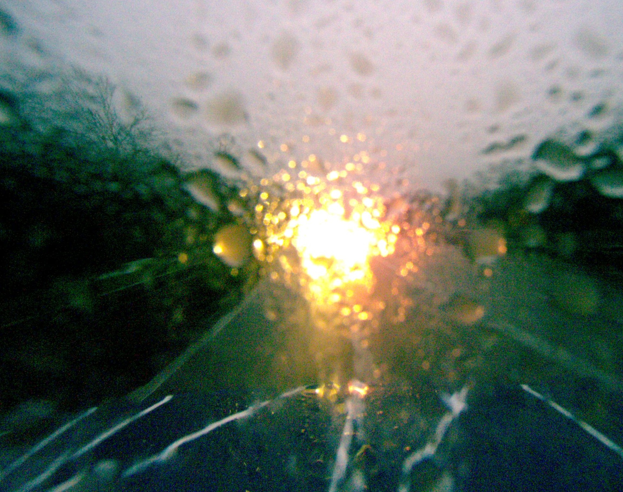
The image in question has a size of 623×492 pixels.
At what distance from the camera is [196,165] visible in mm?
72269

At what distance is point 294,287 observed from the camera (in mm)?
8267

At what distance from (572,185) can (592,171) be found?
10.2 m

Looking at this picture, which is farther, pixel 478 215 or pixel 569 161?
pixel 478 215

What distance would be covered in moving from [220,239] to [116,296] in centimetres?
2349

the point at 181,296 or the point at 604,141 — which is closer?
the point at 181,296

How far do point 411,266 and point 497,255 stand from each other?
7962mm

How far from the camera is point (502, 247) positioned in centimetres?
1845

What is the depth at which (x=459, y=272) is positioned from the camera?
9919mm

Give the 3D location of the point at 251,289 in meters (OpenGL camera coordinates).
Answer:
(-1.40, -1.06, -8.45)

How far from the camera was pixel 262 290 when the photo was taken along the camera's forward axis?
822 centimetres

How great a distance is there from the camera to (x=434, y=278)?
29.6 ft

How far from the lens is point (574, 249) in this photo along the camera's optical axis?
12.1m

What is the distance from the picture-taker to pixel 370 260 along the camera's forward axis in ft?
43.4

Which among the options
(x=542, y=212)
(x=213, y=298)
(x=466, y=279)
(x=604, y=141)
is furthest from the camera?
(x=542, y=212)

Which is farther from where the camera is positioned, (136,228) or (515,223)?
(515,223)

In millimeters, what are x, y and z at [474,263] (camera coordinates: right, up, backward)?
(6688, -740, -12266)

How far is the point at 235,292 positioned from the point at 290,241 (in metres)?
16.1

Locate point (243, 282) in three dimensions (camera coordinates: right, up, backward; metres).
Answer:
(-1.67, -0.92, -8.81)

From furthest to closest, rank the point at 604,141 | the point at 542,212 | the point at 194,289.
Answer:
the point at 542,212 > the point at 604,141 > the point at 194,289

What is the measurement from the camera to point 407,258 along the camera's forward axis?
13.9 meters

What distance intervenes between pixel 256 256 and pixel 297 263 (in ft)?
6.93

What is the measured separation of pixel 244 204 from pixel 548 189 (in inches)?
1621
